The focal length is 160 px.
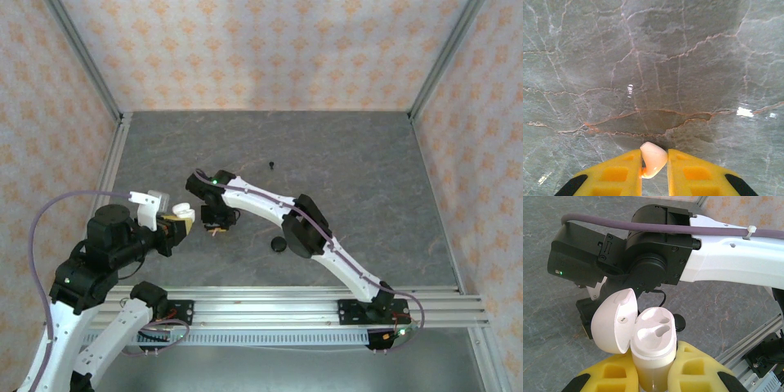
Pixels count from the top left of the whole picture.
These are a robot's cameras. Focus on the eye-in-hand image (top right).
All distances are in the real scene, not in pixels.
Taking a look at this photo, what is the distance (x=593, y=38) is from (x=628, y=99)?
0.03 m

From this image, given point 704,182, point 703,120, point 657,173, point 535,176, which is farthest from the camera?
point 535,176

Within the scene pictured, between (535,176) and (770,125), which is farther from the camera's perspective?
(535,176)

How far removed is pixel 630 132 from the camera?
93 millimetres

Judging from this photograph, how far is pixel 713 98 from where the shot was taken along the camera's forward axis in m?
0.07

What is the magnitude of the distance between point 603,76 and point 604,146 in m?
0.05

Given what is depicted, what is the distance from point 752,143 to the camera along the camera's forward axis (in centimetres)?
7.9

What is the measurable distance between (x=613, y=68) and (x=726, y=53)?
0.05 meters

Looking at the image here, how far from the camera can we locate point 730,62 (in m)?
0.06

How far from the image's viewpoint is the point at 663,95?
0.253 feet

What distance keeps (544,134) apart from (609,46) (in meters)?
0.09

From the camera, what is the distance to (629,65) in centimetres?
7.4

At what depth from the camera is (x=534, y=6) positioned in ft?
0.23

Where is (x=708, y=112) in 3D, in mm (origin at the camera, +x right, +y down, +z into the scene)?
(26, 8, 76)

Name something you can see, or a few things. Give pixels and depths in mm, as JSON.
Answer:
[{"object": "grey marbled table", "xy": [686, 61], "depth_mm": 67}, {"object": "white earbud", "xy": [653, 160], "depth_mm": 87}]

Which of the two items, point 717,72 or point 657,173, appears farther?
point 657,173

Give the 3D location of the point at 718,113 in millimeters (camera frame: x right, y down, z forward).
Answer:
(30, 8, 76)

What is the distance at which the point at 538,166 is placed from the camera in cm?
13.4
